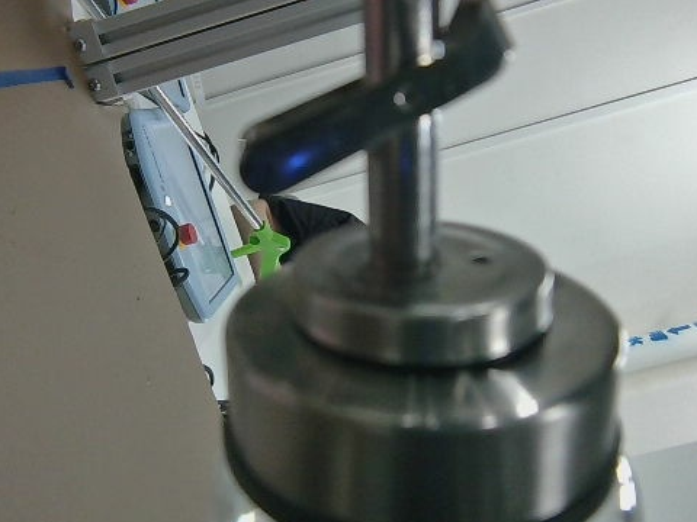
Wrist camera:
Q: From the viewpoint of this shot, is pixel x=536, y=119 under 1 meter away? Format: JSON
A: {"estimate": false}
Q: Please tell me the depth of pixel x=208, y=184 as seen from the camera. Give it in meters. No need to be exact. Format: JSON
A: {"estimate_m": 1.14}
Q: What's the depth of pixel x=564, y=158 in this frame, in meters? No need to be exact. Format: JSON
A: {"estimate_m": 2.50}
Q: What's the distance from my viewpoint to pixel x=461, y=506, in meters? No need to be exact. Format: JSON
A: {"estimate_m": 0.14}
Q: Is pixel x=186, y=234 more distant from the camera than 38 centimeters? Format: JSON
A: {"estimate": true}
